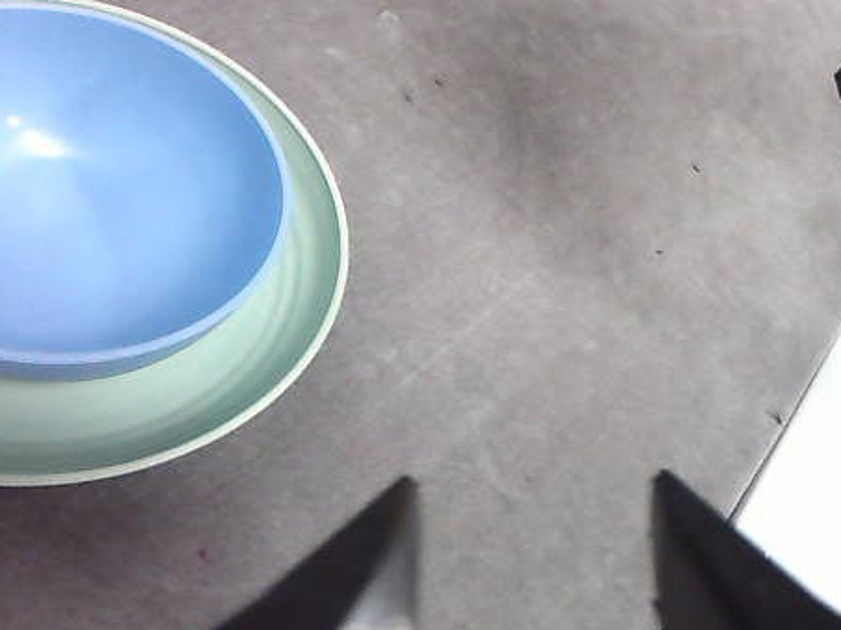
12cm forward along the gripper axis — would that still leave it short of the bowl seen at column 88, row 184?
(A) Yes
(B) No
A
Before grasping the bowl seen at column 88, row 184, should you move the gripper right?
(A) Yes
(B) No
B
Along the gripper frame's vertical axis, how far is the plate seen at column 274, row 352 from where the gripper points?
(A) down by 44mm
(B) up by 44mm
A
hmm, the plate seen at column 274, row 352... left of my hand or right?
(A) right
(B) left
B
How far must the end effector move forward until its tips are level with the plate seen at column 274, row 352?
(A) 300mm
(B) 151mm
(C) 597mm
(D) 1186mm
B
